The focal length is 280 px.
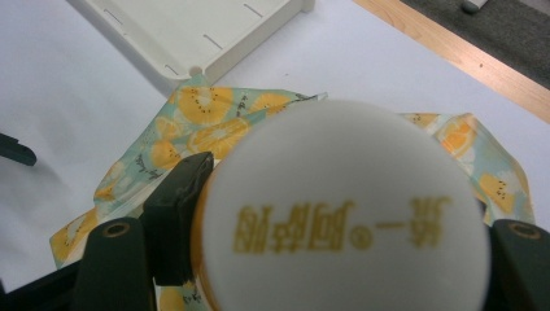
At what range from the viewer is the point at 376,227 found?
63 millimetres

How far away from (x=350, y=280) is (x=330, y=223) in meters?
0.013

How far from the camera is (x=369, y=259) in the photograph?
0.200 feet

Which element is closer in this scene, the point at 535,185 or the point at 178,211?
the point at 178,211

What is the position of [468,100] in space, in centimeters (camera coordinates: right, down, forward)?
(20.3, -5.7, 29.2)

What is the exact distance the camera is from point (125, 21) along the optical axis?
0.326 m

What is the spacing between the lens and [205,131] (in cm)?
22.8

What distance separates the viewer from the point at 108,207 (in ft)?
0.588

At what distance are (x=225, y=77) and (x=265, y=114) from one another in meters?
0.096

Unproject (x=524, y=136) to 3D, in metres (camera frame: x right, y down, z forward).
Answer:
(0.249, -0.018, 0.279)

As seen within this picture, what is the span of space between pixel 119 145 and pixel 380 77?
0.277m

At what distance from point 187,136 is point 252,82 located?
0.340 ft

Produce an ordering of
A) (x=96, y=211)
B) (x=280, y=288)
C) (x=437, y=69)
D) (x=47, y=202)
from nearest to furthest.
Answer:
(x=280, y=288) → (x=96, y=211) → (x=47, y=202) → (x=437, y=69)

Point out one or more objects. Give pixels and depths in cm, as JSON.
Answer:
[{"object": "cloth", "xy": [195, 130], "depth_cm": 24.0}, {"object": "round white-capped container", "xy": [344, 206], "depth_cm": 6.4}]

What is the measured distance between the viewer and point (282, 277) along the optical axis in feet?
0.202

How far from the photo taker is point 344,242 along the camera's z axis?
62 mm

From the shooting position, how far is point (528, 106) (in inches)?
12.23

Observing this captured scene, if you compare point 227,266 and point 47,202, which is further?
point 47,202
